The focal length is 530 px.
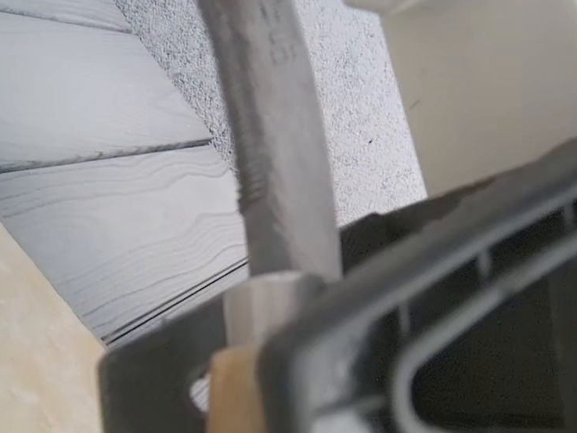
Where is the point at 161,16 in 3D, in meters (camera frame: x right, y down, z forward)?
(-0.127, -0.178, 0.561)

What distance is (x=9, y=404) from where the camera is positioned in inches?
14.61

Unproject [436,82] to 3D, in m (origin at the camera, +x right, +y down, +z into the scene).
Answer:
(0.033, -0.027, 0.128)

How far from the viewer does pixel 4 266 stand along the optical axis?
477 mm

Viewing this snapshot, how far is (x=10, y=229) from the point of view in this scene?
0.579m

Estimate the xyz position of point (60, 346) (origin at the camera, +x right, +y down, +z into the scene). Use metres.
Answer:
(-0.216, 0.117, 0.474)

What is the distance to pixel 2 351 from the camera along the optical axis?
1.320 ft

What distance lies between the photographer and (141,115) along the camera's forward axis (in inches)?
22.50

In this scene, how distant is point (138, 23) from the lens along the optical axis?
563 mm

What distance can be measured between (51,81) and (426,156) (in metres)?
0.523

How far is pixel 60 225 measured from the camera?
22.92 inches

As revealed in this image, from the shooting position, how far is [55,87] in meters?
0.565

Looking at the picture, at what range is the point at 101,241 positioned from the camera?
586 mm

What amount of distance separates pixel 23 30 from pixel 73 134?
101 mm
